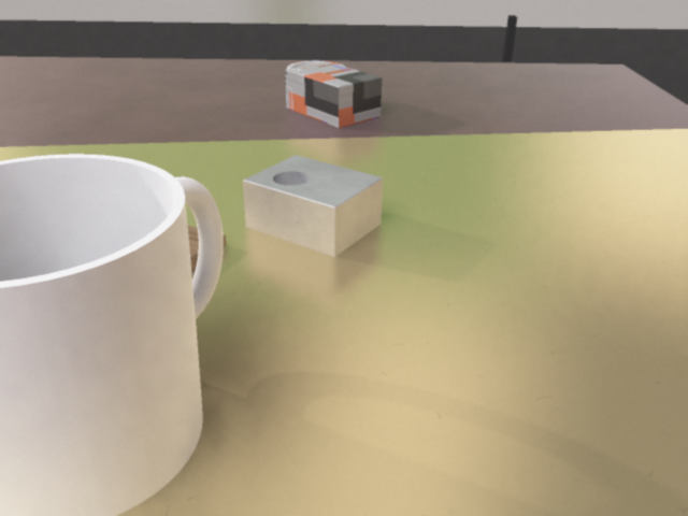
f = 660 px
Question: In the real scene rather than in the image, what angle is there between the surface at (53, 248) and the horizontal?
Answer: 88 degrees

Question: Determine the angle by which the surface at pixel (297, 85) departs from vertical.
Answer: 0 degrees

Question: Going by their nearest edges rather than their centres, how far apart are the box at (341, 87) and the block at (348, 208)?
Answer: 0.143 m

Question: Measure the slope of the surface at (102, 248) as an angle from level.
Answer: 88 degrees

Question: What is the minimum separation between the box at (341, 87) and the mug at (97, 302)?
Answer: 0.285 m

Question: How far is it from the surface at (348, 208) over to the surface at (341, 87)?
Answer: 0.207 m

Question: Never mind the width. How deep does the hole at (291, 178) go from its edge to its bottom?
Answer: 0.007 m

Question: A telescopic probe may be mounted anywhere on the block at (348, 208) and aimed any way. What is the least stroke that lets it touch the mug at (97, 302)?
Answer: 0.083 m

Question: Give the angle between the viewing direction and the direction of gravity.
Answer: 60 degrees

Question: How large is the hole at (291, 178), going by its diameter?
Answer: 0.021 m

